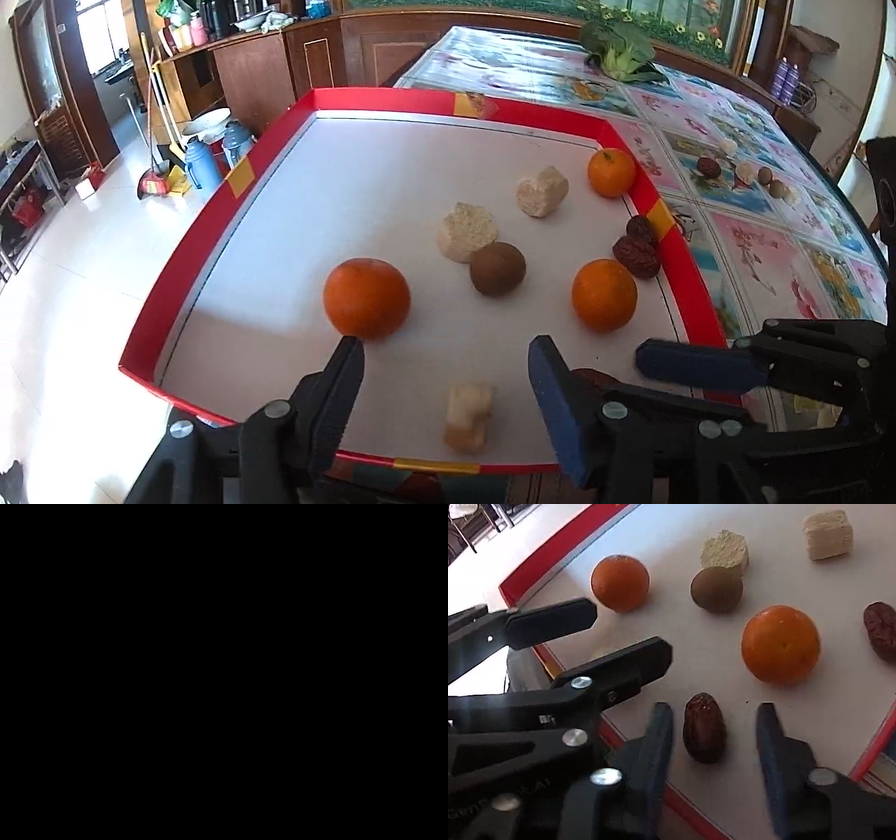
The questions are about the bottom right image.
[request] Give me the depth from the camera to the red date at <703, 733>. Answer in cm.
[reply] Somewhere near 12.4 cm.
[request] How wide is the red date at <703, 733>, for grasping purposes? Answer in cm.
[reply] 1.7 cm wide.
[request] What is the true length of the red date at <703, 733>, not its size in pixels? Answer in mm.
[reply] I make the red date at <703, 733> about 28 mm.
